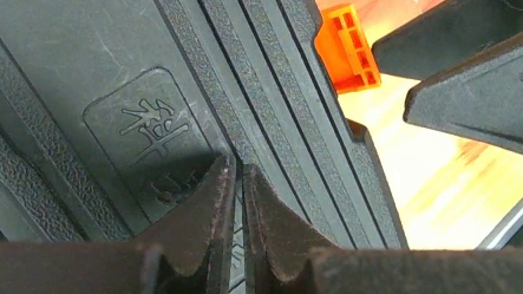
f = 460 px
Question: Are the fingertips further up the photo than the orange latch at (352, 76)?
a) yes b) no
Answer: b

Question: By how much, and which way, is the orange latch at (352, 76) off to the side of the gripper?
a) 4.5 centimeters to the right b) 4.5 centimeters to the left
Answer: a

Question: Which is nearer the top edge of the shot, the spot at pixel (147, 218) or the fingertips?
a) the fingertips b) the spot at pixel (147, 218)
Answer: a

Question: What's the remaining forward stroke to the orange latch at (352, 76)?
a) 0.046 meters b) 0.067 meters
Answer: a

